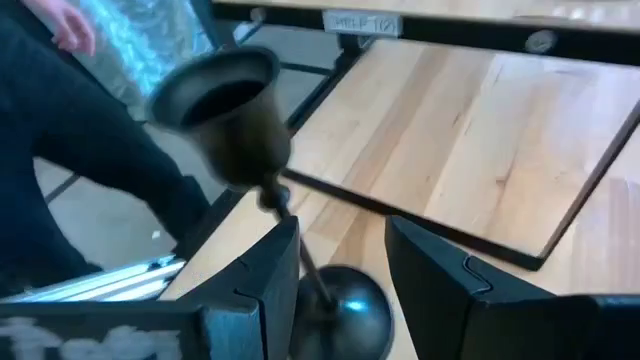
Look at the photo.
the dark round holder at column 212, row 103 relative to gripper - 3.8cm to the left, 4.4cm up, 0.9cm back
